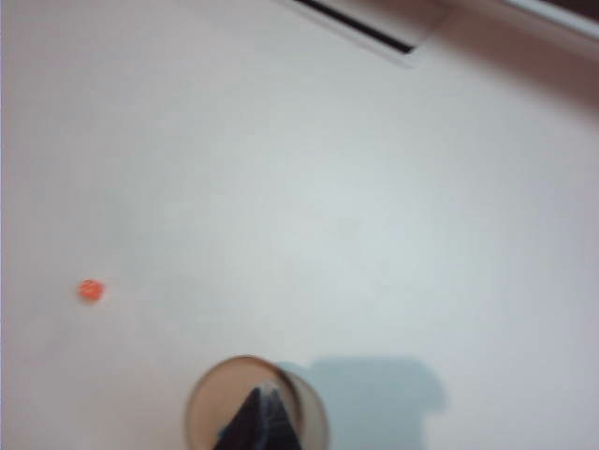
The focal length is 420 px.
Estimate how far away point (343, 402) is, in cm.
27.3
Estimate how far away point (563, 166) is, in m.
0.359
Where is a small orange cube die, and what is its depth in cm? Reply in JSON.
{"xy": [90, 288], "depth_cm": 30.2}
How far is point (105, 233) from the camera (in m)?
0.337
